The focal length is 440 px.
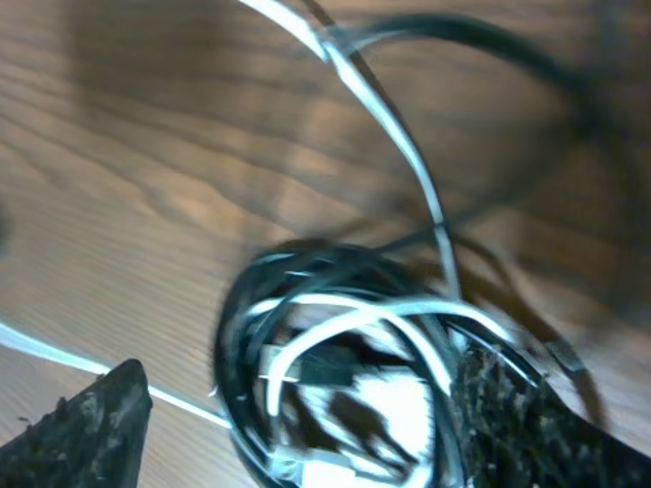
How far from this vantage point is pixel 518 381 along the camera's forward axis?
0.08m

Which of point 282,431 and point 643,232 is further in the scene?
point 282,431

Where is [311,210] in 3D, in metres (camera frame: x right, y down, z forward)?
(-0.005, -0.012, 0.157)

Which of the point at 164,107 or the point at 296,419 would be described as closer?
the point at 296,419

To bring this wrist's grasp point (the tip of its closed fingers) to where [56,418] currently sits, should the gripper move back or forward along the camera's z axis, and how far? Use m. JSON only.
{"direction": "back", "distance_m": 0.029}

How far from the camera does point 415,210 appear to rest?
0.14 m

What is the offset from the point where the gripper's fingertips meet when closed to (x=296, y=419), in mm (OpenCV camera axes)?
(-3, 30, 66)

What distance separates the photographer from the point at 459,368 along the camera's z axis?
0.13 m

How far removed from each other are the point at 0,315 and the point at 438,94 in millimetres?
288

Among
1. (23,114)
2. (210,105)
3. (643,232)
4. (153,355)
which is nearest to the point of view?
(643,232)

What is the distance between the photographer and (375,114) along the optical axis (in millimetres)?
145

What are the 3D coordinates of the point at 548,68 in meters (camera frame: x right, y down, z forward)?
(0.060, -0.047, 0.122)

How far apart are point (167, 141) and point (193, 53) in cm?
3.8

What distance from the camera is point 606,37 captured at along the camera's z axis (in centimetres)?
11.6

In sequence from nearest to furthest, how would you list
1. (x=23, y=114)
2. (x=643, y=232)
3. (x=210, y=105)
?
1. (x=643, y=232)
2. (x=210, y=105)
3. (x=23, y=114)

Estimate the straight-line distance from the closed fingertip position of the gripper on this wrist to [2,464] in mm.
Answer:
53

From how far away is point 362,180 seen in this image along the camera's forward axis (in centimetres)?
14.8

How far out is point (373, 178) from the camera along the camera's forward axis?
146mm

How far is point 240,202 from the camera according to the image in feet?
0.56

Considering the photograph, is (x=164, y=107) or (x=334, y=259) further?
(x=164, y=107)

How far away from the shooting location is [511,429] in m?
0.08

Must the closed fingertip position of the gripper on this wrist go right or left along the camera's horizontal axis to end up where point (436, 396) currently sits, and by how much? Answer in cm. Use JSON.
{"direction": "right", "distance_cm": 4.1}

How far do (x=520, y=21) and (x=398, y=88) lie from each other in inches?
1.45

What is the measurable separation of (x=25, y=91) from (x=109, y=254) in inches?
4.59

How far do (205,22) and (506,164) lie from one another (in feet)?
0.42

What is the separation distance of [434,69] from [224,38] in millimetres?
86

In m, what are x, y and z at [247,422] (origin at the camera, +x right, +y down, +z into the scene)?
(-0.028, 0.063, 0.155)
